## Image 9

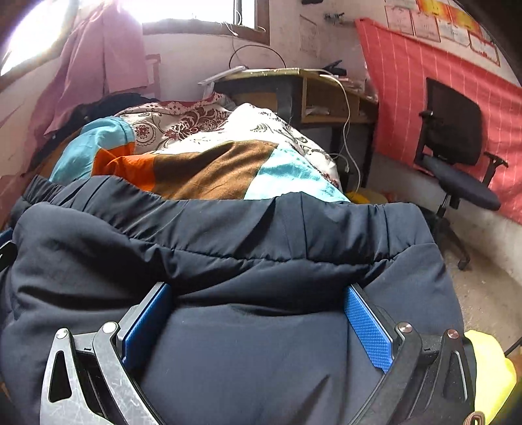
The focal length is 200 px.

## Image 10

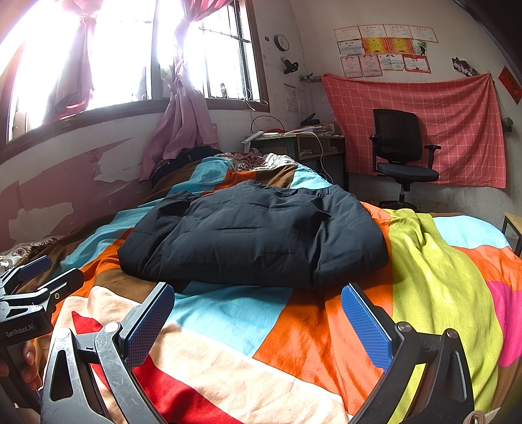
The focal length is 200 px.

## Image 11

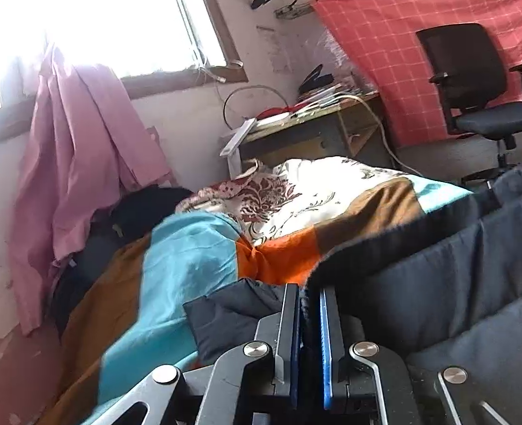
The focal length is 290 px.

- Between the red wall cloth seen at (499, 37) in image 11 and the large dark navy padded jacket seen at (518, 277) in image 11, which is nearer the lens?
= large dark navy padded jacket
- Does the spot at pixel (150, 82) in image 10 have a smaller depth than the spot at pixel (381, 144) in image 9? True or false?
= True.
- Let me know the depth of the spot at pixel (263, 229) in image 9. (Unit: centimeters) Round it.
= 11
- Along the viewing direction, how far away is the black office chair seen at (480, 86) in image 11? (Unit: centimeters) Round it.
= 106
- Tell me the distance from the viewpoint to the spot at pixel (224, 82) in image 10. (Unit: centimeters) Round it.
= 114
